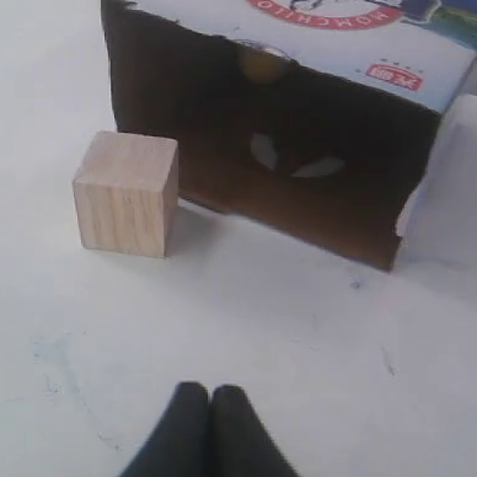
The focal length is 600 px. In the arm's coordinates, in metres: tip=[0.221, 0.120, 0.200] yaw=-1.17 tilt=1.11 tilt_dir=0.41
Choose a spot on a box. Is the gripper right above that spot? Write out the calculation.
Box: pixel (335, 160)
Going straight down, the gripper lands: below the image
Error right in the image ≈ 0.105 m
Error up in the image ≈ 0.353 m
Image right, in the arm's axes = (cos(yaw), sin(yaw)) = (cos(-1.17), sin(-1.17)) = (0.390, -0.921)
Image up, in the arm's axes = (-sin(yaw), cos(yaw)) = (0.921, 0.390)
Move = error right × image right + error up × image up = 0.105 × (0.390, -0.921) + 0.353 × (0.921, 0.390) = (0.366, 0.041) m
Target = tip + move = (0.221, 0.120) + (0.366, 0.041) = (0.587, 0.161) m
Length of the move = √(0.366² + 0.041²) = 0.368 m
Lined up (within 0.02 m)? 0.368 ≥ 0.02, so no
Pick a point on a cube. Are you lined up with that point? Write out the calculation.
Cube: pixel (127, 193)
Going straight down, the gripper lands: below the image
Error right in the image ≈ -0.052 m
Error up in the image ≈ 0.243 m
Image right, in the arm's axes = (cos(yaw), sin(yaw)) = (cos(-1.17), sin(-1.17)) = (0.390, -0.921)
Image up, in the arm's axes = (-sin(yaw), cos(yaw)) = (0.921, 0.390)
Move = error right × image right + error up × image up = -0.052 × (0.390, -0.921) + 0.243 × (0.921, 0.390) = (0.204, 0.143) m
Target = tip + move = (0.221, 0.120) + (0.204, 0.143) = (0.425, 0.263) m
Length of the move = √(0.204² + 0.143²) = 0.249 m
Lined up (within 0.02 m)? 0.249 ≥ 0.02, so no
